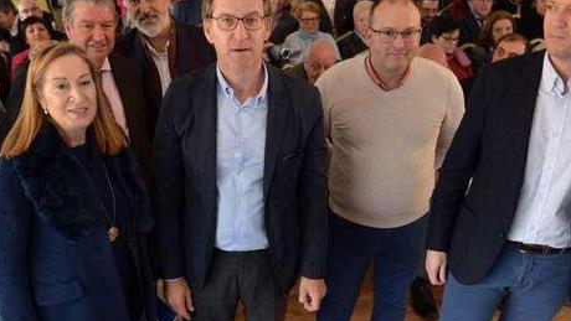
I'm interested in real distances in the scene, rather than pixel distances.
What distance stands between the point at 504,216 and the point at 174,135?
99cm

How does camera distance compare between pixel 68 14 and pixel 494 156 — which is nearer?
pixel 494 156

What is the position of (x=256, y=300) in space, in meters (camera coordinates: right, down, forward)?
(-0.10, 0.46, 2.05)

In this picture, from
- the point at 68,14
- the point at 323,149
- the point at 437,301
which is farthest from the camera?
the point at 437,301

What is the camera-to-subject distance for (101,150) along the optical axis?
5.93 ft

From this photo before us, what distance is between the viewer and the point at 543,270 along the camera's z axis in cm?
190

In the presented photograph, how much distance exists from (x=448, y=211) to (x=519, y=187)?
0.23 metres

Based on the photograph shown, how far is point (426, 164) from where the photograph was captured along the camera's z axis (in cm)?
232

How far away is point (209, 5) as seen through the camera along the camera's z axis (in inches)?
70.0

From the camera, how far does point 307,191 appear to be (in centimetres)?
199

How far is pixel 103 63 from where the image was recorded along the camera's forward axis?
7.95 ft

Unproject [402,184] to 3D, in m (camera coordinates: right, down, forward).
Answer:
(0.42, 0.09, 2.27)

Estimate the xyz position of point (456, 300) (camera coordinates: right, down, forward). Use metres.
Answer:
(0.55, 0.45, 2.02)

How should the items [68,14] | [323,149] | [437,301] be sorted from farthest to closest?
[437,301], [68,14], [323,149]

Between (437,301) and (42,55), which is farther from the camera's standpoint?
(437,301)

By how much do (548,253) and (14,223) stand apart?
1515 millimetres

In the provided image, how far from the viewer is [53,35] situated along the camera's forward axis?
4.41 meters

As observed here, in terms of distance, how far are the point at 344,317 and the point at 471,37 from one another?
359 cm

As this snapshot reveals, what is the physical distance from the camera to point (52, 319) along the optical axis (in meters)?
1.80

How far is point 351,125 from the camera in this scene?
7.34 feet

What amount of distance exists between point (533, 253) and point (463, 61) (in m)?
2.36

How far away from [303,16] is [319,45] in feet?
3.26

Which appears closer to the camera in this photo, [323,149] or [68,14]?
[323,149]
